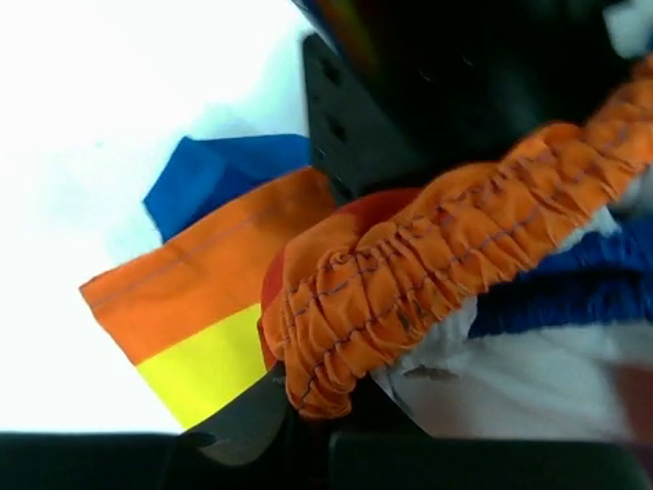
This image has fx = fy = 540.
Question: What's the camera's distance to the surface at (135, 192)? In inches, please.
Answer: ~9.7 inches

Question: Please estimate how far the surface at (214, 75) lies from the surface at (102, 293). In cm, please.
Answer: ~10.6 centimeters

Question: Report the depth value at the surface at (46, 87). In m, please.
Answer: ~0.239 meters

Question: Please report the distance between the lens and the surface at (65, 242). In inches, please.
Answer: ~9.8 inches

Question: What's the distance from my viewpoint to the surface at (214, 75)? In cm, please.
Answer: ~24.2 centimeters

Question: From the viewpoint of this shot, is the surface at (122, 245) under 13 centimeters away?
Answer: nope

